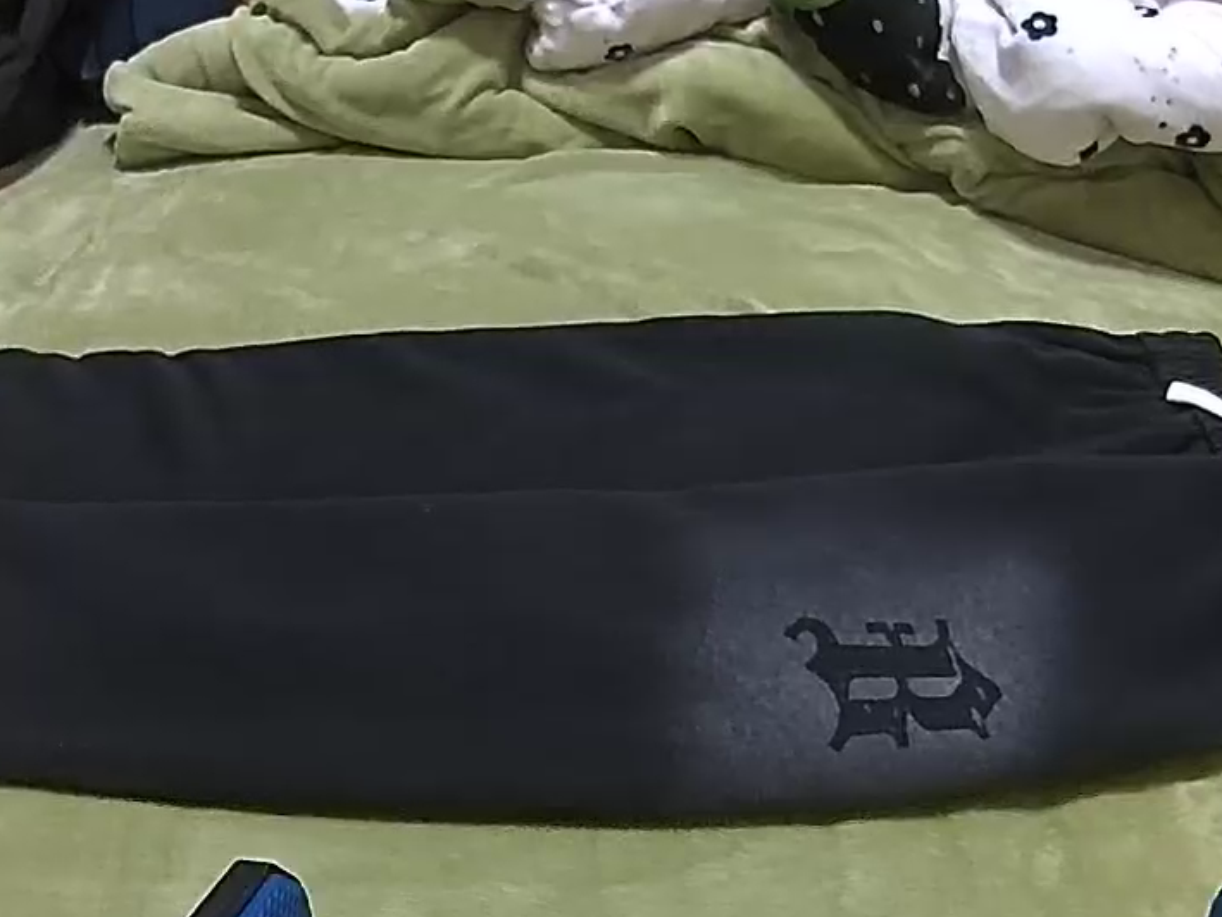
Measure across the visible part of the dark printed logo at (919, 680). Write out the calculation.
Actual size ≈ 6.3 cm
Edges: (820, 683), (993, 678)
Size in the image = √((993 − 820)² + (683 − 678)²) = 173 px
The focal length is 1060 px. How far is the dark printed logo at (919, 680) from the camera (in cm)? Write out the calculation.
Distance = focal length × actual size ÷ size in the image = 1060 × 6.3 ÷ 173 = 38.6 cm
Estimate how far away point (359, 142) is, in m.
0.825
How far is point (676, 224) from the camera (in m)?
0.715
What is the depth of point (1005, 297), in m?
0.663
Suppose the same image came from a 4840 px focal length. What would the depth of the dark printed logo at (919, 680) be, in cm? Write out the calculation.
Distance = focal length × actual size ÷ size in the image = 4840 × 6.3 ÷ 173 = 176.3 cm
